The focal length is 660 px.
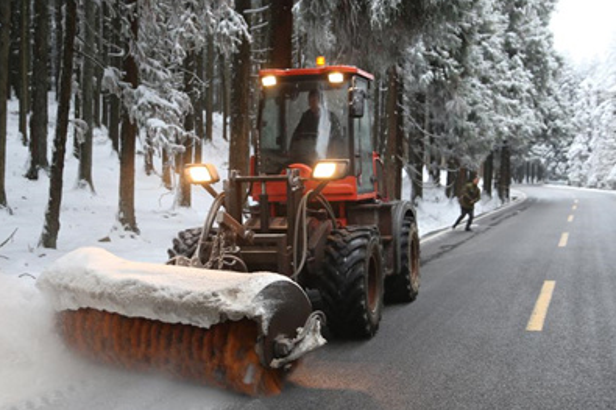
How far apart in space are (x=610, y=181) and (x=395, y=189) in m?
61.5

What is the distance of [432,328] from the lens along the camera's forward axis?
7101mm

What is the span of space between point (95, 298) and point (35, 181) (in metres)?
18.2

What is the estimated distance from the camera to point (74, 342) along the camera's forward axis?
202 inches

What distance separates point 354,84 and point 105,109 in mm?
34497

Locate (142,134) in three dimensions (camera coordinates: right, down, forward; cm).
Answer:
(-381, -161, 1502)

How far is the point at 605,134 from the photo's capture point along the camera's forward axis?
7536 centimetres

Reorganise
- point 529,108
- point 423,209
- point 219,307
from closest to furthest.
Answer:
point 219,307, point 423,209, point 529,108

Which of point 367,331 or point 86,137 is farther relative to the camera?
point 86,137

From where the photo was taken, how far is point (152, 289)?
467cm

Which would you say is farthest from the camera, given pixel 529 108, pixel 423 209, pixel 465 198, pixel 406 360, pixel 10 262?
pixel 529 108

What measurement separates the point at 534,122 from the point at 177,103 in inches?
931

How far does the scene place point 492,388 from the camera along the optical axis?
5026 millimetres

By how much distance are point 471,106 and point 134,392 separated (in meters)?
24.4

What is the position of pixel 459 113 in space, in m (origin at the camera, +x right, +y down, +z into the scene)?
(5.86, -3.57, 25.72)

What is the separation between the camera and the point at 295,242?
6116mm

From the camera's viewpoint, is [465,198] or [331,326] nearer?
[331,326]

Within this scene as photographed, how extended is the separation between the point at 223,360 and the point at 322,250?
2.22 m

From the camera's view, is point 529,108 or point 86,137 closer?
point 86,137

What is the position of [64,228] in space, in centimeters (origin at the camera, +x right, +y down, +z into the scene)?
(-596, 57, 1589)

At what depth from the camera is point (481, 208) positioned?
33.6 meters

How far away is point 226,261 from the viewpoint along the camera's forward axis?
6175 millimetres

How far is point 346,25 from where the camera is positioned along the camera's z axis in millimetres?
15509
